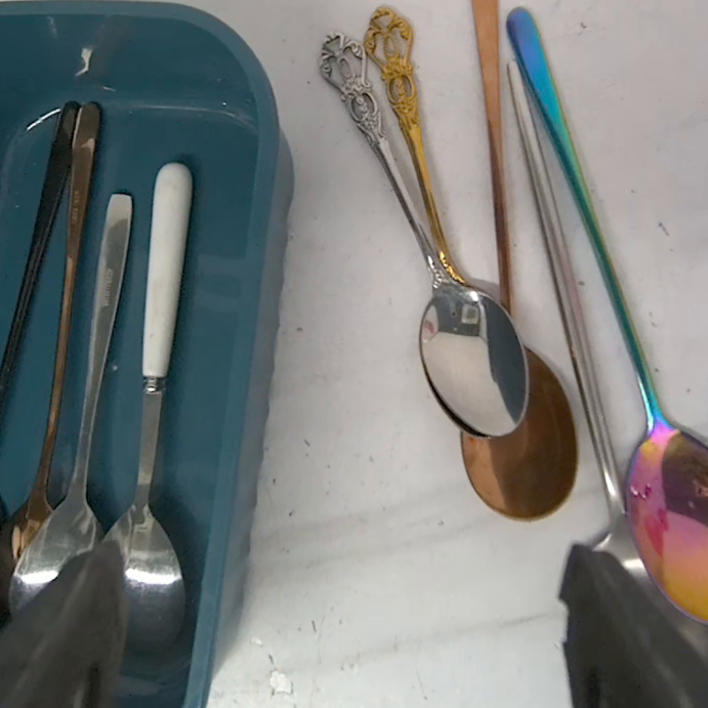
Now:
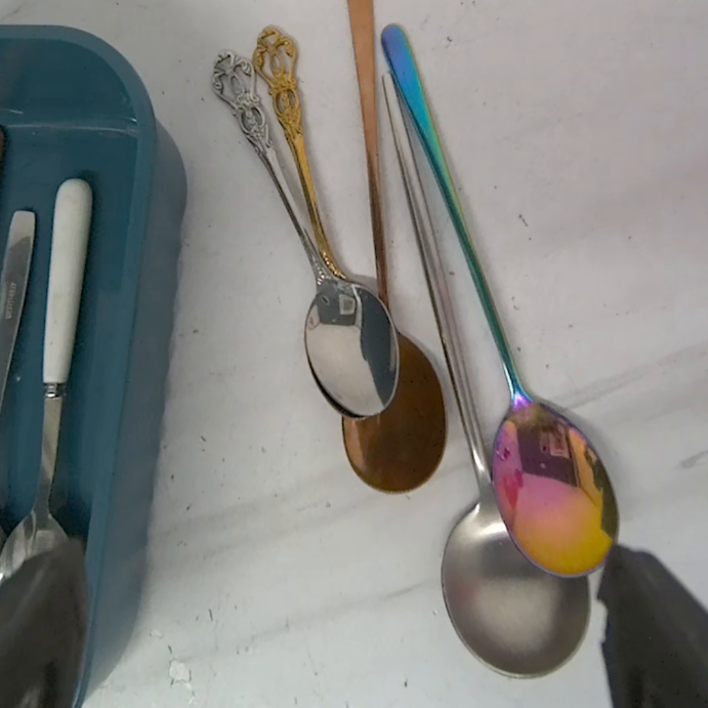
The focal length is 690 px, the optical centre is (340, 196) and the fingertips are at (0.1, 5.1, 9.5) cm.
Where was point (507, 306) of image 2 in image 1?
[645, 323]
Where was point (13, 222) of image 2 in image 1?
[110, 206]
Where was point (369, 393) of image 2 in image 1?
[496, 412]
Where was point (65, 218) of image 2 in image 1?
[164, 204]
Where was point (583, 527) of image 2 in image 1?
out of view
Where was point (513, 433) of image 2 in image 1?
[656, 467]
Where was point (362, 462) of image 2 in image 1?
[487, 484]
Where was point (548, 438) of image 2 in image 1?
[700, 478]
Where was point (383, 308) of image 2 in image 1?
[508, 319]
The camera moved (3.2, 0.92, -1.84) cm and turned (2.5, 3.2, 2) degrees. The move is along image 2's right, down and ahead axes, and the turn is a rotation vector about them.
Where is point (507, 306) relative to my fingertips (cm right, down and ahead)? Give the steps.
Match in image 1: (645, 323)
Lens distortion: small
With the camera's turn undone = (645, 323) rotated by (-2.5, -3.2, -2) degrees = (607, 341)
Disparity in x = 607 - 507 = 100 px
Pixels from centre = 607 - 340 = 267 px
Depth = (focal length · move right - pixels from centre · move ahead) / disparity = (690 · 3.2 - 267 · (-1.84)) / 100 = (2208 - (-491.28)) / 100 = 2699.28 / 100 = 27.0 cm
Right of the camera ≈ 6.5 cm
Down from the camera ≈ 4.0 cm
From the fingertips = (right, down, depth) - fingertips = (6.5, 4.0, 27.0) - (0.1, 5.1, 9.5) = (6.4, -1.1, 17.5) cm
Is that point where the fingertips would close? no
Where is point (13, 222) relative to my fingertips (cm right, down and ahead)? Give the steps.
Match in image 1: (110, 206)
Lens distortion: small
With the camera's turn undone = (110, 206) rotated by (-2.5, -3.2, -2) degrees = (67, 246)
Disparity in x = 67 - 13 = 54 px
Pixels from centre = 67 - 340 = -273 px
Depth = (focal length · move right - pixels from centre · move ahead) / disparity = (690 · 3.2 - (-273) · (-1.84)) / 54 = (2208 - 502.32) / 54 = 1705.68 / 54 = 31.6 cm
Right of the camera = (x - centre x) · depth / focal length = (13 - 340) · 31.6 / 690 = -15.0 cm
Down from the camera = (y - centre y) · depth / focal length = (222 - 196) · 31.6 / 690 = 1.2 cm
From the fingertips = (right, down, depth) - fingertips = (-15.0, 1.2, 31.6) - (0.1, 5.1, 9.5) = (-15.1, -3.9, 22.1) cm
Is that point where the fingertips would close? no
